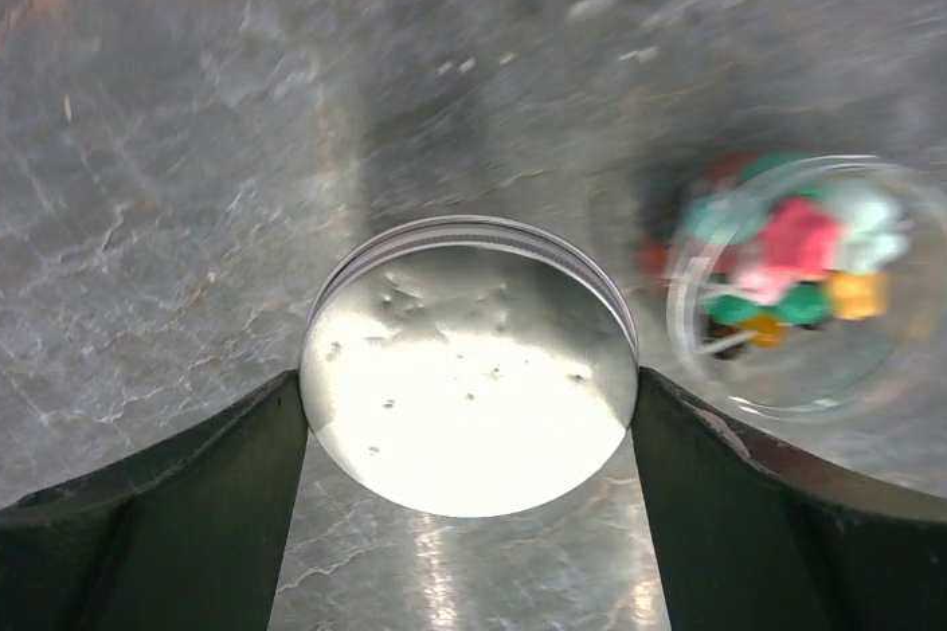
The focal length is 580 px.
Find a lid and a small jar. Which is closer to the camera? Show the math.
Lid: pixel (469, 352), depth ≈ 13.1 cm
Small jar: pixel (821, 262), depth ≈ 18.0 cm
Compare the depths: 13.1 < 18.0
Closer: lid
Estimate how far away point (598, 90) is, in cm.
19.9
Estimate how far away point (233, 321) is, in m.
0.226
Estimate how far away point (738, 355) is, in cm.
23.6
